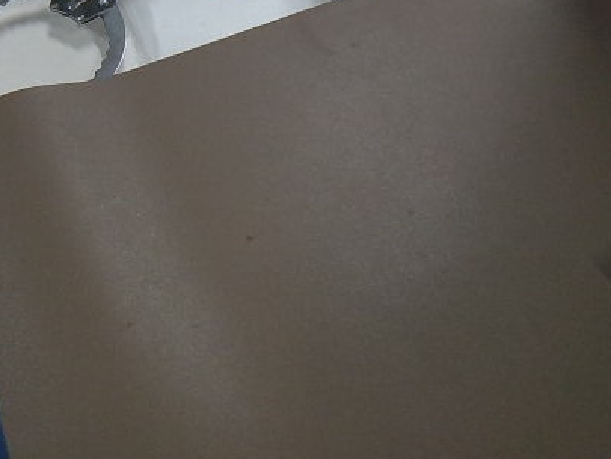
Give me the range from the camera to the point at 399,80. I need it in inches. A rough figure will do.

14 in

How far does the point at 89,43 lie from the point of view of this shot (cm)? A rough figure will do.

51 cm

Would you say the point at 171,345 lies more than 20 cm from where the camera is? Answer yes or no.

yes

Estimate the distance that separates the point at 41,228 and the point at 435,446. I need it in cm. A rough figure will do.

18 cm

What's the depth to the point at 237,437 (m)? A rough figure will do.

0.26 m

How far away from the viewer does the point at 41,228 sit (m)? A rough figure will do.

0.30 m

